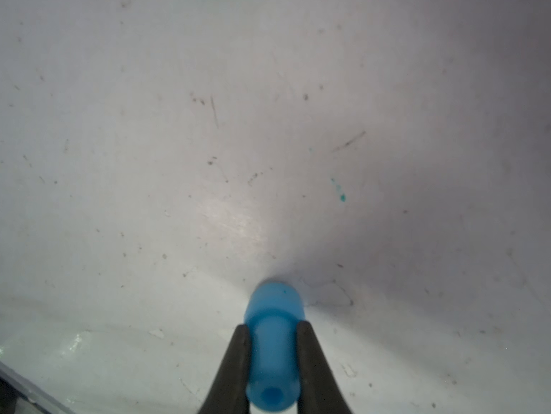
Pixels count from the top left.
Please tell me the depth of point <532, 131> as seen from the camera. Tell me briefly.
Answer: In this image, the depth of point <532, 131> is roughly 6.9 cm.
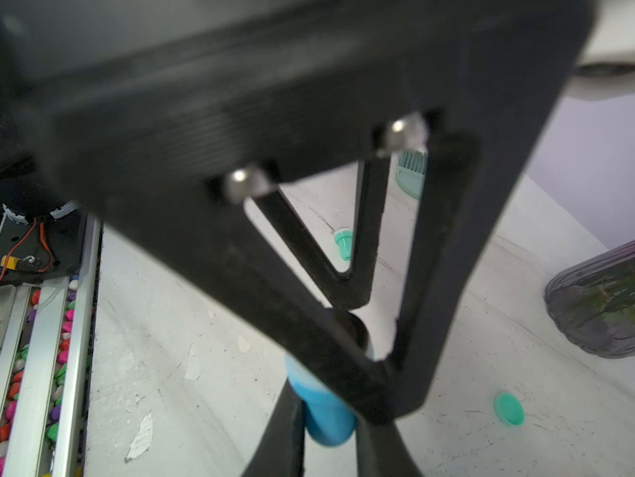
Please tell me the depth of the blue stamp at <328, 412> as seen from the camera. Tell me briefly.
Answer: In this image, the depth of the blue stamp at <328, 412> is roughly 7.8 cm.
